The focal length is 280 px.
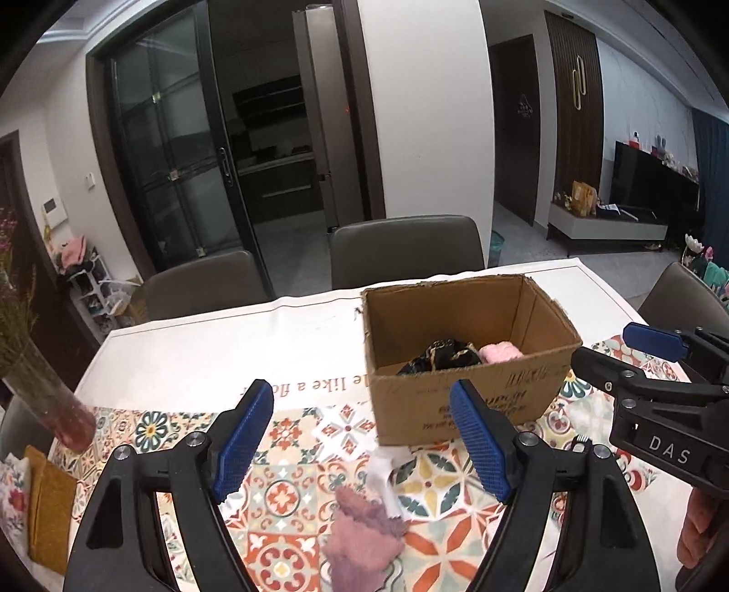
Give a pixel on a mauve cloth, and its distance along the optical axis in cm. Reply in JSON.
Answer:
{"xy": [364, 537], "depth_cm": 22.3}

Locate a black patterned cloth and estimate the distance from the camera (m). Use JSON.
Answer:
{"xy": [444, 358], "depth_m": 0.351}

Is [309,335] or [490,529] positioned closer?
[490,529]

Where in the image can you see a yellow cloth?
(50, 501)

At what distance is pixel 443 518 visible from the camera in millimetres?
248

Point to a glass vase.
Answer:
(50,396)

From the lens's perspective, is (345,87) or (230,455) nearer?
(230,455)

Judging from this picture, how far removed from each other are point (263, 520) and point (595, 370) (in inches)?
14.67

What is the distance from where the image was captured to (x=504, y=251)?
215.0cm

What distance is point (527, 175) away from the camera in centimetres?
235.7

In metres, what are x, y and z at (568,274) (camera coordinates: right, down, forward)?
(0.538, -0.092, 0.577)

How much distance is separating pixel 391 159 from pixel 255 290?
0.931 meters

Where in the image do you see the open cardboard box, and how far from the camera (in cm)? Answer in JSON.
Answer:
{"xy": [416, 410], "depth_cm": 26.9}

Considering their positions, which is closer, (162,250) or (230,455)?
(230,455)

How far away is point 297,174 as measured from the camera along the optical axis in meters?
2.920

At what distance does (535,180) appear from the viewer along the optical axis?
2.240 m

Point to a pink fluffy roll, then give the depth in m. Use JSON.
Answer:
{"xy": [500, 352], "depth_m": 0.350}

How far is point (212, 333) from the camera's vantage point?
0.572 m

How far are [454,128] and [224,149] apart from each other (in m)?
1.138

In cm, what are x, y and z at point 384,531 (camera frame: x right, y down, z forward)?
(2.5, 23.5, 22.8)

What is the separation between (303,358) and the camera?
0.484 meters

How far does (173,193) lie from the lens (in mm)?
1247

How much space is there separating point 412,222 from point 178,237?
1.501 metres
